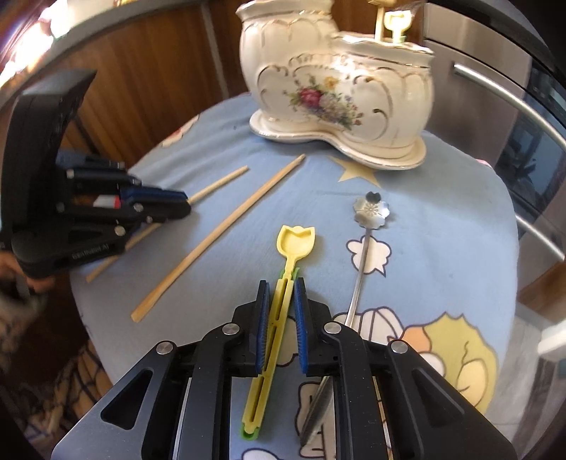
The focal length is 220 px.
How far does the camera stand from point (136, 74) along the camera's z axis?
27.5 centimetres

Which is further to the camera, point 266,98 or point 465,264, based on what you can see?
point 266,98

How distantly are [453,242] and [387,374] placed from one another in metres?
0.131

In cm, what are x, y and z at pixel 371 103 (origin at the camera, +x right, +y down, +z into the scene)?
(6.0, -8.9, 12.1)

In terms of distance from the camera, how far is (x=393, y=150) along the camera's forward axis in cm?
15.4

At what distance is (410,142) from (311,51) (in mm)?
108

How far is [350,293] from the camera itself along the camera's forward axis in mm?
125

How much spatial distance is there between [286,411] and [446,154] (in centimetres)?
27.9

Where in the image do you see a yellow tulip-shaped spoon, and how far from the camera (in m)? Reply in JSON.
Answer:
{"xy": [295, 242], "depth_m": 0.146}

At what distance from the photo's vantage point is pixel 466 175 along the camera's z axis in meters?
0.167

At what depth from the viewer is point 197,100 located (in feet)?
1.468

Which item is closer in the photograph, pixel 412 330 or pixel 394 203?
pixel 412 330

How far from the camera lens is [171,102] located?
388 millimetres

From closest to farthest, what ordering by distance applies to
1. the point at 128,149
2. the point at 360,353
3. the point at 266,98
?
1. the point at 360,353
2. the point at 266,98
3. the point at 128,149

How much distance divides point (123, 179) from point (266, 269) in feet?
0.451

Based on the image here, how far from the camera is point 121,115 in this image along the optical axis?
0.988 feet

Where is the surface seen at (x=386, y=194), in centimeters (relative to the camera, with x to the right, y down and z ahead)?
(8.6, -3.4, 16.7)

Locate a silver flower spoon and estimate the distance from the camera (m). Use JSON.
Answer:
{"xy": [371, 212], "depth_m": 0.150}

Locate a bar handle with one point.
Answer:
[495,92]

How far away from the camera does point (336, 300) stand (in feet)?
0.405
